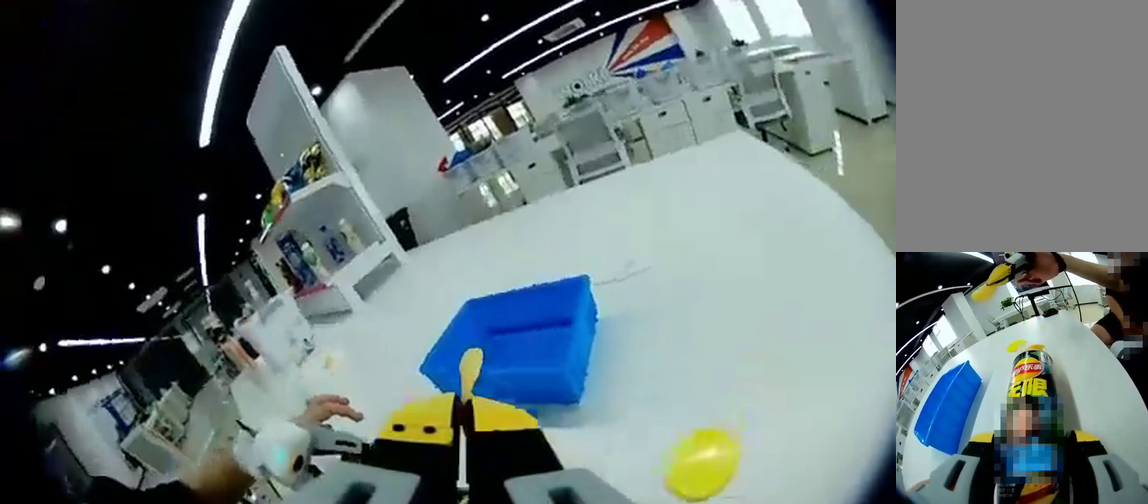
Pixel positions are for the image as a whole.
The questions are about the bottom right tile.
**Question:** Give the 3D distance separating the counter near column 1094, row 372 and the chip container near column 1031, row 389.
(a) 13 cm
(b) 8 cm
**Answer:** (a)

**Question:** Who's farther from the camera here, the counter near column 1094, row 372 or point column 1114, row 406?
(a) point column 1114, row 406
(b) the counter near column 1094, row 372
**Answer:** (b)

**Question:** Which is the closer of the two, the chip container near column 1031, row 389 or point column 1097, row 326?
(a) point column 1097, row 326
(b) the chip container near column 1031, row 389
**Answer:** (b)

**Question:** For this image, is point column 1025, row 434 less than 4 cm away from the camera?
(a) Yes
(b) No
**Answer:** (b)

